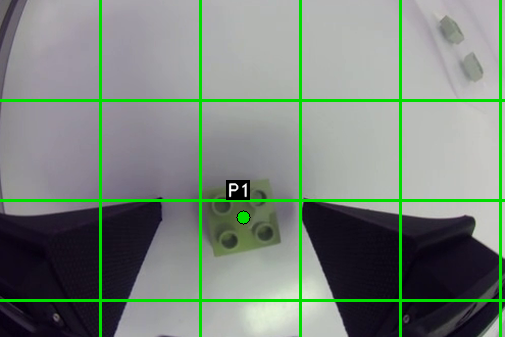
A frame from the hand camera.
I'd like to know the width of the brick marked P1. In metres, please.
0.032 m.
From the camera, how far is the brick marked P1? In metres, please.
0.103 m.
